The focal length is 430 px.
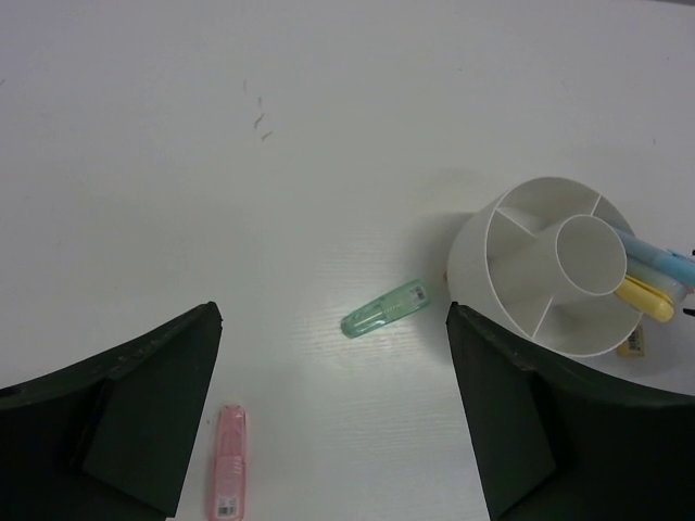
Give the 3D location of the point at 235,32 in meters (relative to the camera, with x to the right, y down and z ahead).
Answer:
(-0.118, -0.231, 0.426)

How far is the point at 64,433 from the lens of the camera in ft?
0.23

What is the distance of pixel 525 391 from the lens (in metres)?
0.09

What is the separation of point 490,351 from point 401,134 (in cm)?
36.7

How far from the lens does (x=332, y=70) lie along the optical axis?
0.44 metres

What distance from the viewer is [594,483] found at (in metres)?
0.07

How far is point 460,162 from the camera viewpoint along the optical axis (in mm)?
446

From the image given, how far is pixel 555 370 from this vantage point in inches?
3.35

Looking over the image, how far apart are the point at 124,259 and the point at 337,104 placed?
248mm

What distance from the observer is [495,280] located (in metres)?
0.39

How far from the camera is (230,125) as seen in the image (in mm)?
401

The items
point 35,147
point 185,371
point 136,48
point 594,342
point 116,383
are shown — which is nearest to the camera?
point 116,383

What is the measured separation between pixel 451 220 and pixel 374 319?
0.13 m

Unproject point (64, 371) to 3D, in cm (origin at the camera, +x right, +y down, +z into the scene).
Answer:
(-6.0, 2.3, 8.8)

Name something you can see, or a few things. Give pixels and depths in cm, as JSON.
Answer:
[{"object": "yellow marker", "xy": [645, 299], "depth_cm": 31.8}, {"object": "light blue marker", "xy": [652, 256], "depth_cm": 32.7}]

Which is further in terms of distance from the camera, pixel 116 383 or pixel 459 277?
pixel 459 277

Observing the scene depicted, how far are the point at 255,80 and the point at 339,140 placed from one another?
0.10 m

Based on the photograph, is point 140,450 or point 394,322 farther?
point 394,322
